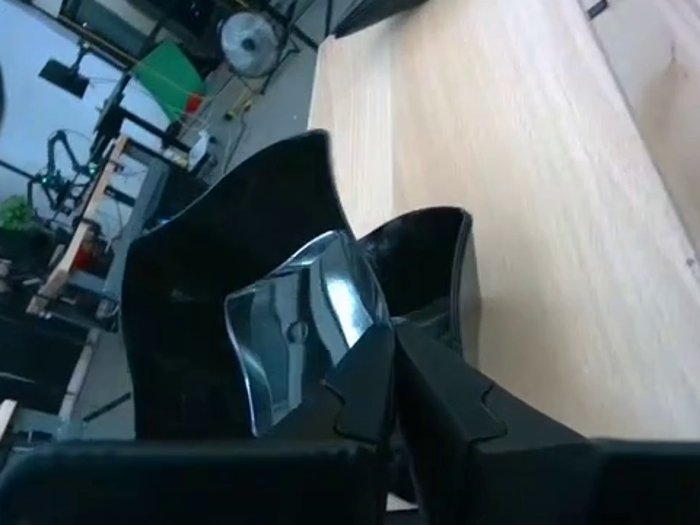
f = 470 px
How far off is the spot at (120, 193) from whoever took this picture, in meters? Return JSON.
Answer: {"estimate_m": 3.617}
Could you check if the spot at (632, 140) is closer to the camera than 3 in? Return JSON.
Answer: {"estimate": false}
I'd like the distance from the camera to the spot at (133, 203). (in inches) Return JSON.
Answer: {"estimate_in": 141.7}
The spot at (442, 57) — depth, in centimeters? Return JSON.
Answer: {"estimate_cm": 26.4}
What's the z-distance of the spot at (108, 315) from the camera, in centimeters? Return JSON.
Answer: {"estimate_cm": 333.7}
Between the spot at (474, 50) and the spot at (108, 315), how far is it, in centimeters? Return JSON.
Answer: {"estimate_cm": 360.0}
